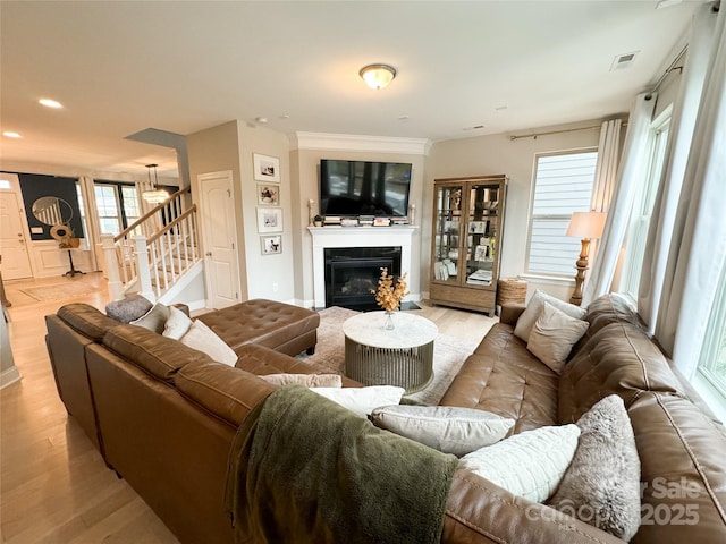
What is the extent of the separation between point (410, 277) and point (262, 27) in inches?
152

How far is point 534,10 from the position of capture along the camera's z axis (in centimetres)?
180

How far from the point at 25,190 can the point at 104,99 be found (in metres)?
5.77

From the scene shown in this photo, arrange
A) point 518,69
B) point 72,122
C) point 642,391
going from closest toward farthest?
point 642,391 < point 518,69 < point 72,122

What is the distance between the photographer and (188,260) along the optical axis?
4.80 meters

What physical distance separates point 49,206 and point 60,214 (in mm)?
238

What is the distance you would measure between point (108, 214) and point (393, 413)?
957 centimetres

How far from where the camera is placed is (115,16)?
1854 millimetres

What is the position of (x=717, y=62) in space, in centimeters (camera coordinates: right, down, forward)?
(169, -100, 145)

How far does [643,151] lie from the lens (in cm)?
290

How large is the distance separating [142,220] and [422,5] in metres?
4.65

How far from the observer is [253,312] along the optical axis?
9.55ft

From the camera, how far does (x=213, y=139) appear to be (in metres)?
4.10

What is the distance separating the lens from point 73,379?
178 centimetres

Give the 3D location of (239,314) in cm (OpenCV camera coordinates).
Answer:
(-115, 40, 284)

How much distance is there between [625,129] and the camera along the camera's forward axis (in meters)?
3.48

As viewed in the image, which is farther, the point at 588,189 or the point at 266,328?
the point at 588,189

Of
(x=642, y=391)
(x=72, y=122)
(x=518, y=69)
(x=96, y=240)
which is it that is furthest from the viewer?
(x=96, y=240)

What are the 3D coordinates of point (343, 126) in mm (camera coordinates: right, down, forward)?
(-265, -1947, 4055)

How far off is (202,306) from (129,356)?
149 inches

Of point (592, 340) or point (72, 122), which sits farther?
point (72, 122)

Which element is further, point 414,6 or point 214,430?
point 414,6

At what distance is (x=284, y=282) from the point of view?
474cm
